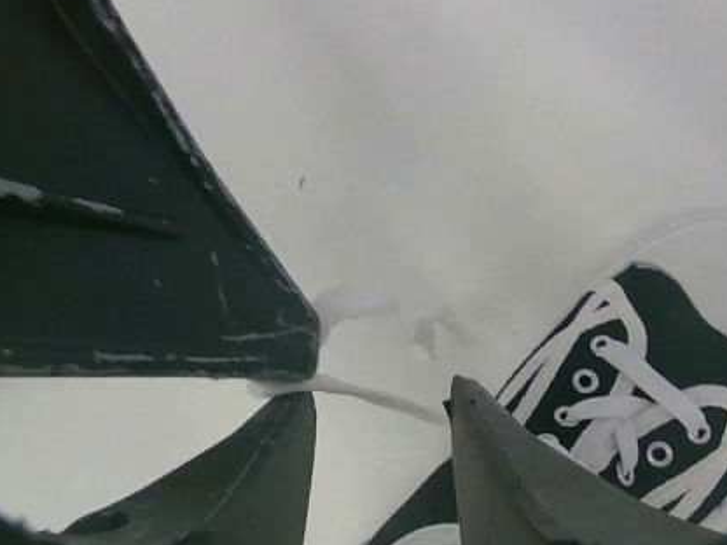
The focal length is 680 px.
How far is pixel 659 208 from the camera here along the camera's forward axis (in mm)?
295

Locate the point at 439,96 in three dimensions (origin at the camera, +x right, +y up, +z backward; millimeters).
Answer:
(38, 88, -347)

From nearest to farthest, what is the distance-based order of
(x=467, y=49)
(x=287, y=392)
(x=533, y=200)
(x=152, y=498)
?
1. (x=152, y=498)
2. (x=287, y=392)
3. (x=533, y=200)
4. (x=467, y=49)

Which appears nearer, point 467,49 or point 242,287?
point 242,287

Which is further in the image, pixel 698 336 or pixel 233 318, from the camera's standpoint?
pixel 698 336

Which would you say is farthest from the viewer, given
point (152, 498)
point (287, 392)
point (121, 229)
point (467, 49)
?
point (467, 49)

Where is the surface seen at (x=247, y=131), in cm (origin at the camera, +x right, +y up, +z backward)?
(-6.3, 7.6, -37.7)

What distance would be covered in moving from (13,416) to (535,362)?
28.4cm

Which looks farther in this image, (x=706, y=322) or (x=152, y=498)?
(x=706, y=322)

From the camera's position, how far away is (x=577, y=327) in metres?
0.244

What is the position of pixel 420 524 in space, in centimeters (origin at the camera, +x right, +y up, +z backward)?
(1.9, -8.4, -22.0)

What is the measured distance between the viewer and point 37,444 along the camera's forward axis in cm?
35.8

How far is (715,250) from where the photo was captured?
24.6cm

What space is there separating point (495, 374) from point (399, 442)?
0.171ft

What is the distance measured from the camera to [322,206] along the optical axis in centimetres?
34.8

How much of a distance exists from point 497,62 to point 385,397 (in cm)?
17.4

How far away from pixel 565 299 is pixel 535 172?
0.063 m

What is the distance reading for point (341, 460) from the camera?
304 mm

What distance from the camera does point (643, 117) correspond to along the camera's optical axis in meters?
0.310

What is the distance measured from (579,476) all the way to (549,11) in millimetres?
304

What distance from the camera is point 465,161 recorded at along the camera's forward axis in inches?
13.03

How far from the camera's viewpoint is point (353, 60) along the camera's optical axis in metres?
0.370

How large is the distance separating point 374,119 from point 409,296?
0.319ft
